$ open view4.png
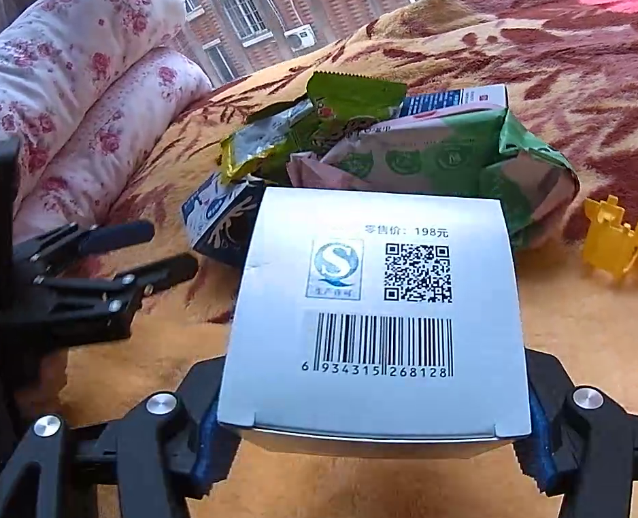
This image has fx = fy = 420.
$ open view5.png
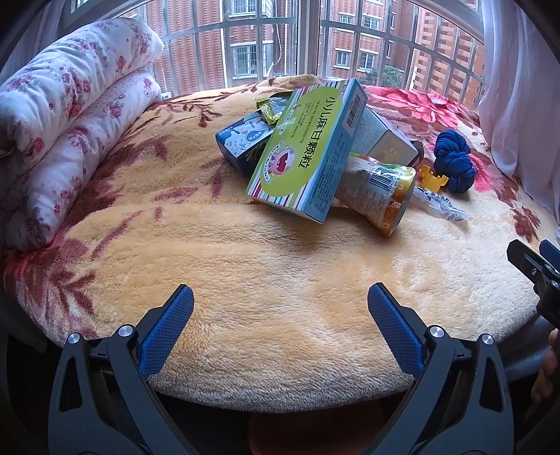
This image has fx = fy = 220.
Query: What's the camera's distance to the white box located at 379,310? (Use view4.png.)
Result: around 3.4 in
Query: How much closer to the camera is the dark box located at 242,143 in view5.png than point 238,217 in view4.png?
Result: 2.9 in
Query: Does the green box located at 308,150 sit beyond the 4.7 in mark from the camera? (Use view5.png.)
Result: yes
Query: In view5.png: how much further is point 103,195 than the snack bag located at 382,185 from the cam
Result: around 3.1 in
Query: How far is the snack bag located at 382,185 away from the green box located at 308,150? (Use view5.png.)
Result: around 2.8 in
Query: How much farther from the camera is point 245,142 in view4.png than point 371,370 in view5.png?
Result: 6.9 in
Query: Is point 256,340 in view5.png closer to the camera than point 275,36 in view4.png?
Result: yes
